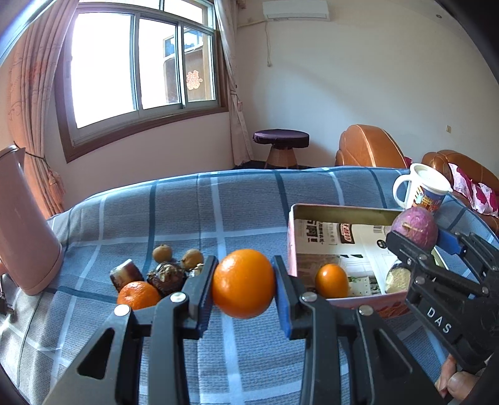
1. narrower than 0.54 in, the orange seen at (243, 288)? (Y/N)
N
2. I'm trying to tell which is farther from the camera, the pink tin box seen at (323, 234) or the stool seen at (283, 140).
the stool
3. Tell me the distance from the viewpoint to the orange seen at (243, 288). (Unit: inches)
3 in or so.
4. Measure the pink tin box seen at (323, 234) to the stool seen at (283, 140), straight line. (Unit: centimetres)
Approximately 171 cm.
